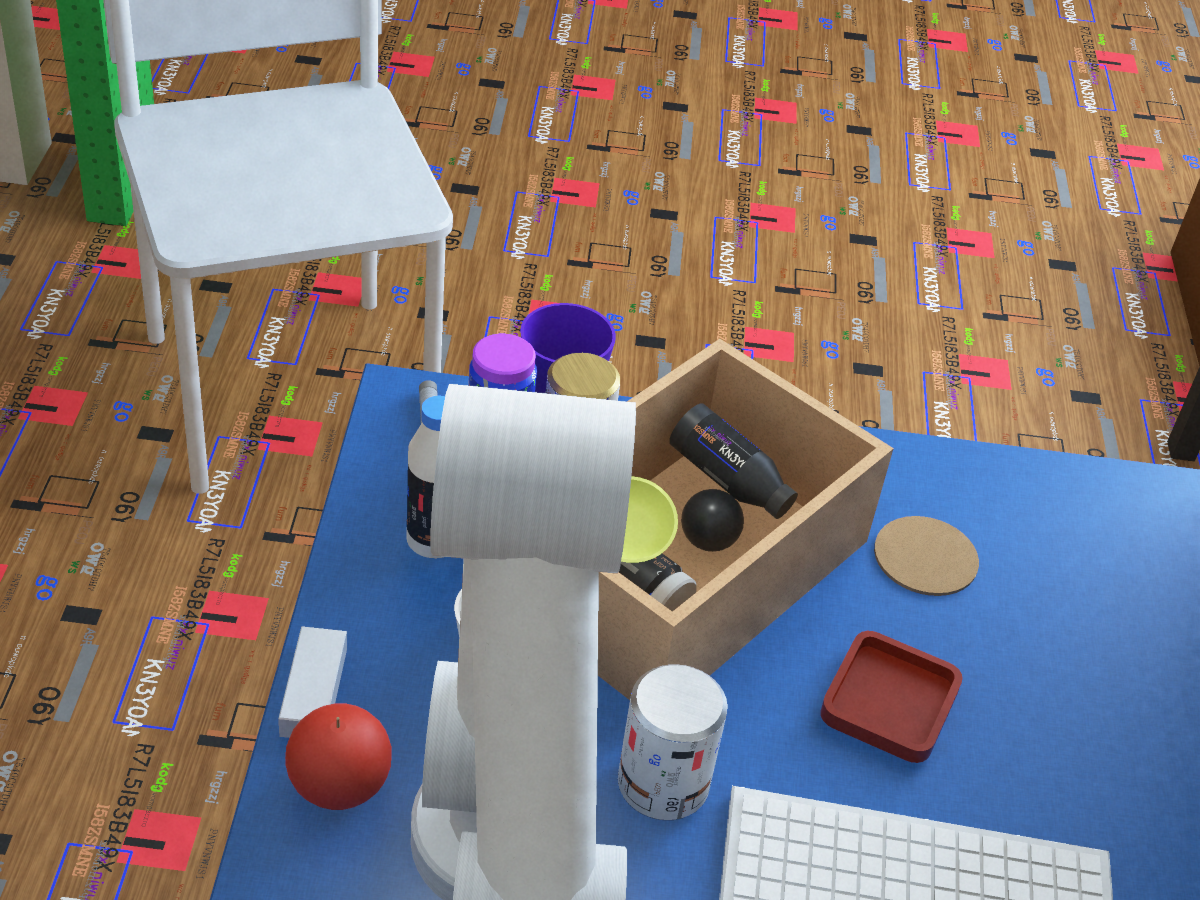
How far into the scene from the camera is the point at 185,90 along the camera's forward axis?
357.3cm

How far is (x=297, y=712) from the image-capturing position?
4.514ft

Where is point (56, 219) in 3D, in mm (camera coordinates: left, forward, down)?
(1013, 3223, -430)

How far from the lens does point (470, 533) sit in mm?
1023

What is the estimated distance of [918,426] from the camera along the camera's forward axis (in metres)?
3.021

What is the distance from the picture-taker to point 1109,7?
13.774 feet

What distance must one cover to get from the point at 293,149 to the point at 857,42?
1.750 metres

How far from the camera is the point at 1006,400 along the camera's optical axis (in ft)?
10.150

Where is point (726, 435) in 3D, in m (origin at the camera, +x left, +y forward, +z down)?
(-0.114, 1.553, -0.013)

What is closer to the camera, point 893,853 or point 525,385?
point 893,853

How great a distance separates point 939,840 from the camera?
1.353m

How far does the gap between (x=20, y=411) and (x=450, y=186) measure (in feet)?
3.221

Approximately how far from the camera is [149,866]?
7.400ft

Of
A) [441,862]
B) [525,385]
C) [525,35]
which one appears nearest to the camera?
[441,862]

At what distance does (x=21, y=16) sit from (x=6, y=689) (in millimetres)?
1345

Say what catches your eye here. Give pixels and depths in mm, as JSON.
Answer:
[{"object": "can", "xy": [671, 741], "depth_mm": 1289}, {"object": "coaster", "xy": [926, 555], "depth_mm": 1596}]

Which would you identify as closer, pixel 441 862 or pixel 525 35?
pixel 441 862

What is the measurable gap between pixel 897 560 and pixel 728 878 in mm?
395
